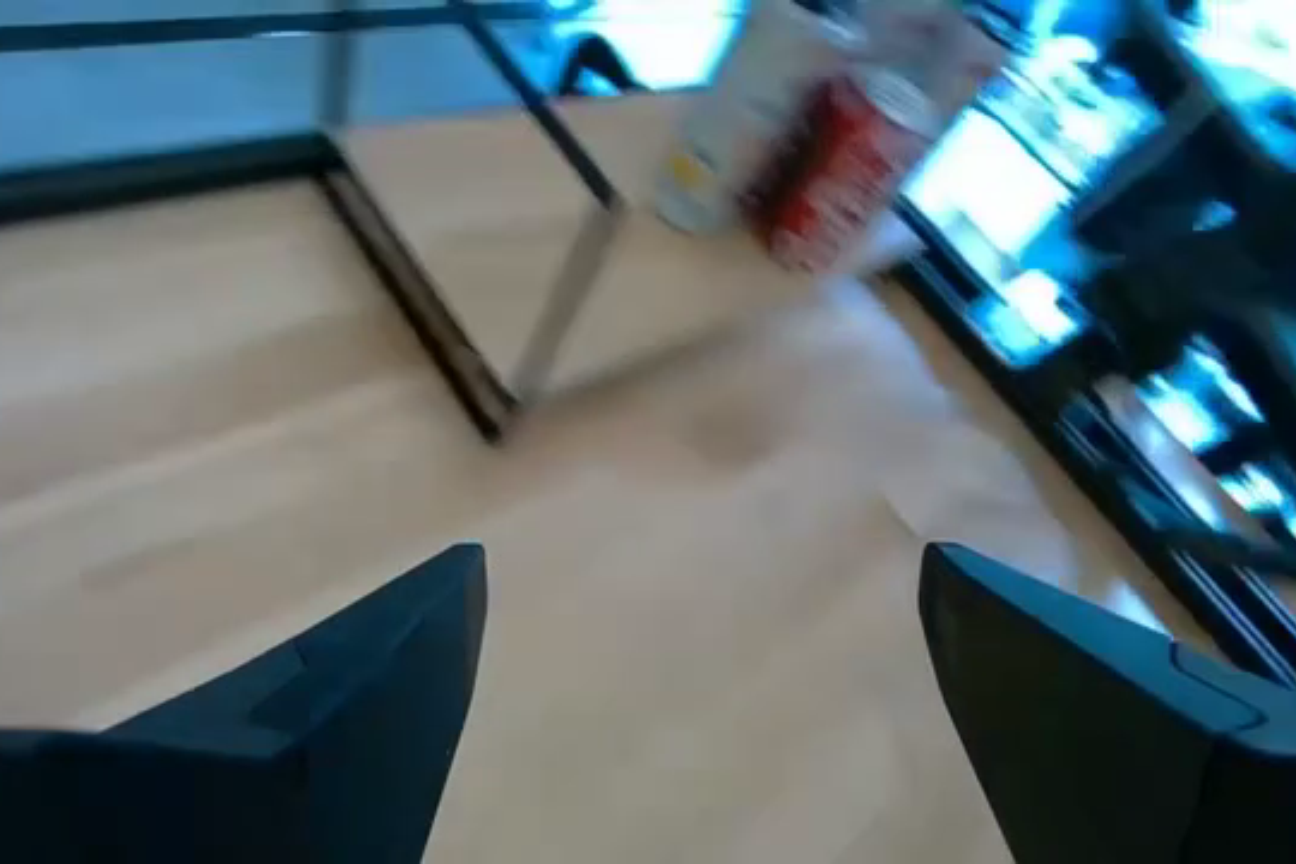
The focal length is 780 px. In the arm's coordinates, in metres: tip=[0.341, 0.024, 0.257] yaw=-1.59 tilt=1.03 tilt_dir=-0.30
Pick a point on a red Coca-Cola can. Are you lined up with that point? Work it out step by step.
Red Coca-Cola can: at (848, 152)
Where the gripper would land, going straight down: (367, 841)
Gap right in the picture ~ 0.188 m
Gap up in the picture ~ 0.362 m
Picture right, in the arm's axes = (cos(yaw), sin(yaw)) = (cos(-1.59), sin(-1.59)) = (-0.019, -1.000)
Picture up, in the arm's axes = (-sin(yaw), cos(yaw)) = (1.000, -0.019)
Move = gap right * picture right + gap up * picture up = 0.188 * (-0.019, -1.000) + 0.362 * (1.000, -0.019) = (0.358, -0.195) m
New position = tip + move = (0.341, 0.024) + (0.358, -0.195) = (0.699, -0.171) m
Length of the move = sqrt(0.358**2 + (-0.195)**2) = 0.408 m
Lined up (within 0.02 m)? 0.408 >= 0.02, so no
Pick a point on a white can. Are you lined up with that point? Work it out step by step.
White can: at (795, 44)
Where the gripper would land, going straight down: (367, 841)
Gap right in the picture ~ 0.126 m
Gap up in the picture ~ 0.372 m
Picture right, in the arm's axes = (cos(yaw), sin(yaw)) = (cos(-1.59), sin(-1.59)) = (-0.019, -1.000)
Picture up, in the arm's axes = (-sin(yaw), cos(yaw)) = (1.000, -0.019)
Move = gap right * picture right + gap up * picture up = 0.126 * (-0.019, -1.000) + 0.372 * (1.000, -0.019) = (0.370, -0.133) m
New position = tip + move = (0.341, 0.024) + (0.370, -0.133) = (0.711, -0.109) m
Length of the move = sqrt(0.370**2 + (-0.133)**2) = 0.393 m
Lined up (within 0.02 m)? 0.393 >= 0.02, so no
